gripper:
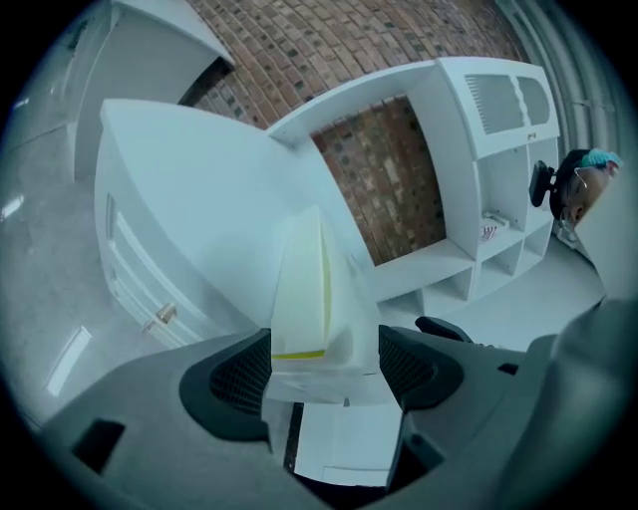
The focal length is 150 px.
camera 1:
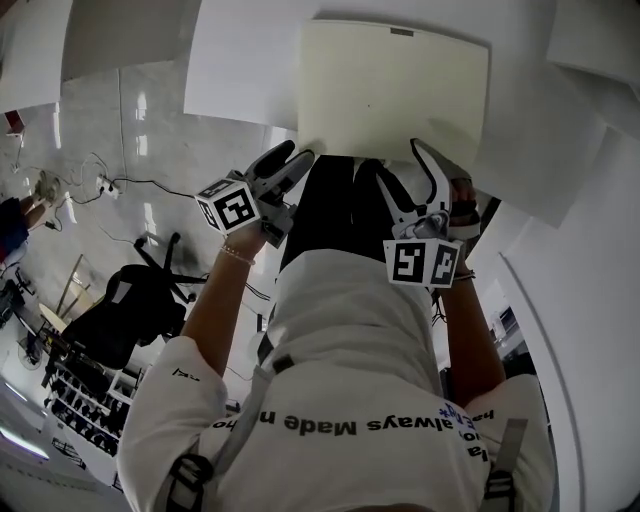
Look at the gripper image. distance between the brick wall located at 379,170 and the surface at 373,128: 7.0 inches
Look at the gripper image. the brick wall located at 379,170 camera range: 22.8 inches
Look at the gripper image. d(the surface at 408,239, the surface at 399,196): 9.5 inches
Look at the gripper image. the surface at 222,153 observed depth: 6.7 inches
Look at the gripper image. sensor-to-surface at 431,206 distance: 24.7 inches
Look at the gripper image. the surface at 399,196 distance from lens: 24.7 inches
